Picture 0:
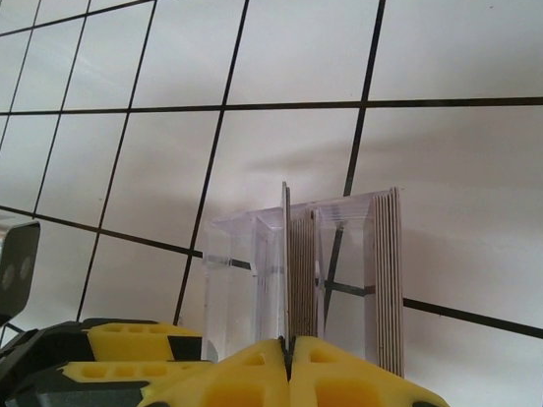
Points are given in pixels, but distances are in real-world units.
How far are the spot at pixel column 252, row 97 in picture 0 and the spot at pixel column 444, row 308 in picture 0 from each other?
~17.0 cm
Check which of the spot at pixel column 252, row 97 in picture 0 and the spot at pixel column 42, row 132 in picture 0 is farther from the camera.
the spot at pixel column 42, row 132 in picture 0
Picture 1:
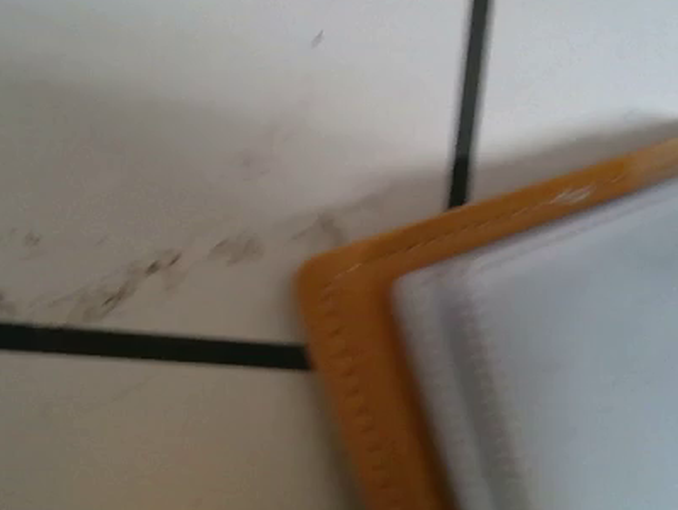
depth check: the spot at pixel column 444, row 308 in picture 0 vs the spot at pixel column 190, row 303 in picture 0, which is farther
the spot at pixel column 190, row 303 in picture 0
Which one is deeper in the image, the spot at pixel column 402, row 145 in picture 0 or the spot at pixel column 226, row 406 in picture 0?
the spot at pixel column 402, row 145 in picture 0
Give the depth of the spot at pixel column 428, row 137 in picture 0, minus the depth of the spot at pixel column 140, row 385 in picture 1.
9.9 cm
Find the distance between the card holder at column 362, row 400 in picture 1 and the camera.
~9.5 cm
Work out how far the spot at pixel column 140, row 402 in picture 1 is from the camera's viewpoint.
~9.3 cm
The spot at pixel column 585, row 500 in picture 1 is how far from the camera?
~10.3 cm
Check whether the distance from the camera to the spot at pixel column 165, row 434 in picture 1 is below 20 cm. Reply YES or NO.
YES
